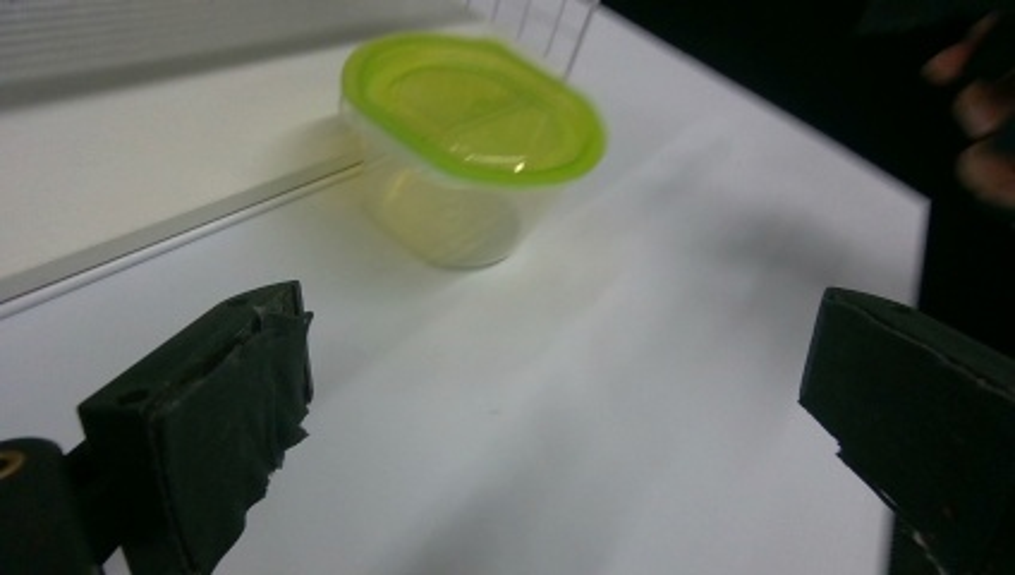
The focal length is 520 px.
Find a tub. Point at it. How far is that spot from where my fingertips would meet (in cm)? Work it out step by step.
Where the fingertips would meet: pixel (551, 322), depth ≈ 11.4 cm
Tub: pixel (472, 130), depth ≈ 21.3 cm
Ahead = object depth - fingertip depth = 21.3 - 11.4 = 9.9 cm
Right of the fingertips ≈ -2.4 cm
Down from the fingertips ≈ -7.2 cm
Total distance = √(ahead² + right² + down²) = √(9.9² + (-2.4)² + (-7.2)²) = 12.5 cm
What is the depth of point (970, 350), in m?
0.07
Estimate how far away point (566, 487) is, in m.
0.18
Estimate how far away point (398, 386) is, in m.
0.18
